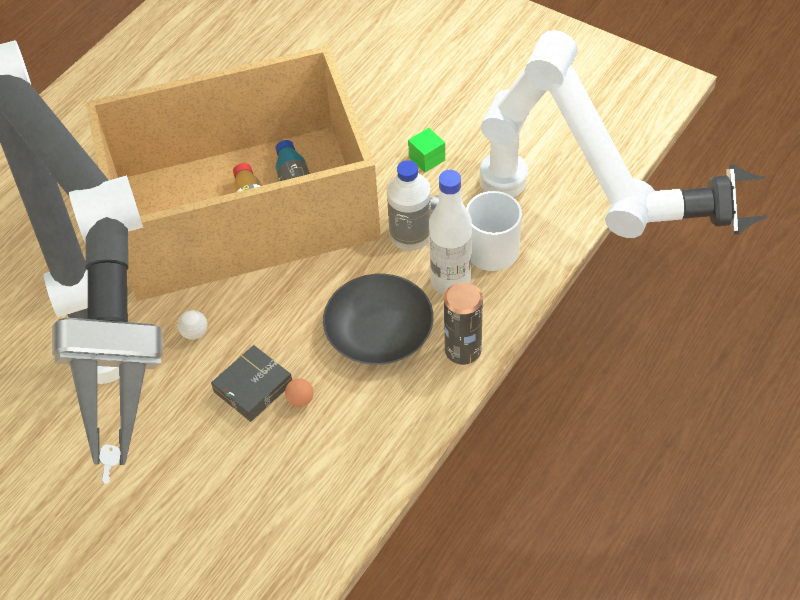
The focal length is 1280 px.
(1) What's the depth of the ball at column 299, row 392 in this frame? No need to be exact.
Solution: 1.8 meters
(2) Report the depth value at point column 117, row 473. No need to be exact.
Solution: 1.7 meters
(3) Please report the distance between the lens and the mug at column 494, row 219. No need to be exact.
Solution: 1.9 meters
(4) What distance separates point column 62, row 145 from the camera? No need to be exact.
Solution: 1.5 meters
